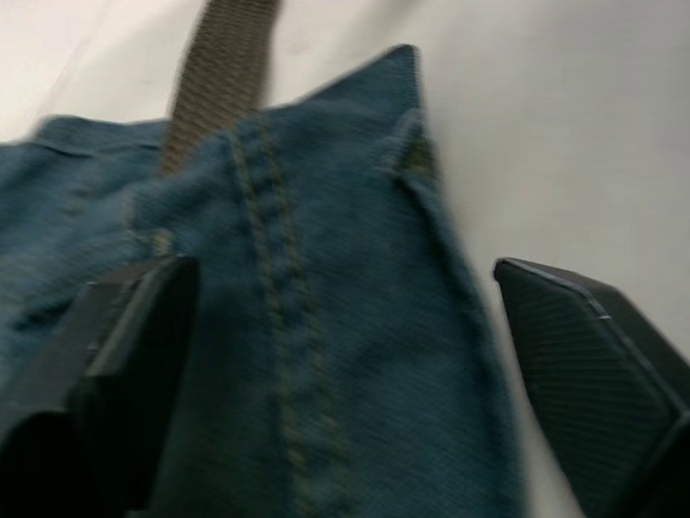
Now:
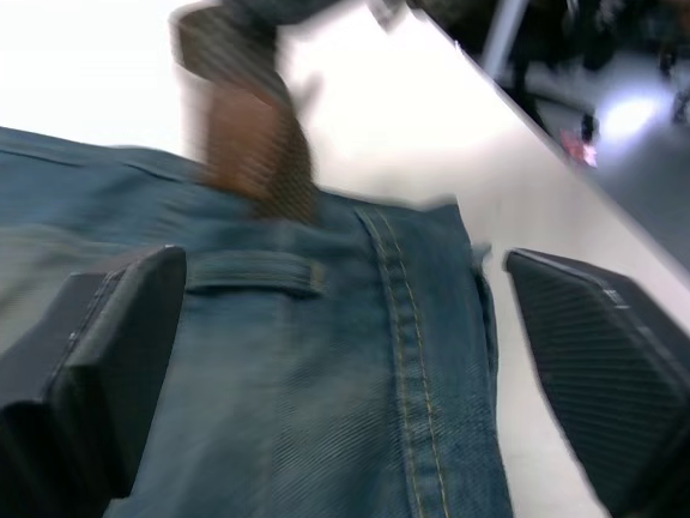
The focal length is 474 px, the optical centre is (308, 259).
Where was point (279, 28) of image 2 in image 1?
out of view
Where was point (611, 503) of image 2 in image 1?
on the gripper
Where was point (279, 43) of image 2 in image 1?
out of view
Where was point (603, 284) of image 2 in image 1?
on the gripper
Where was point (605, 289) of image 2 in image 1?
on the gripper
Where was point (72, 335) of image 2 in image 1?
on the gripper
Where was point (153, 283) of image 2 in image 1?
on the gripper
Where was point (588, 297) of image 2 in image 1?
on the gripper
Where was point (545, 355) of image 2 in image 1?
on the gripper
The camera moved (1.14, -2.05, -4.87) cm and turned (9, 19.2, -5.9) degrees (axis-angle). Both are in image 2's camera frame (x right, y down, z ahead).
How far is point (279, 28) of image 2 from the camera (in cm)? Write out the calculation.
Match in image 1: out of view, so can't triangulate
Estimated depth ≈ 16.6 cm
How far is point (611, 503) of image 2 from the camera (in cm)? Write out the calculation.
Match in image 1: it moves with the camera, so can't triangulate
Estimated depth ≈ 6.9 cm
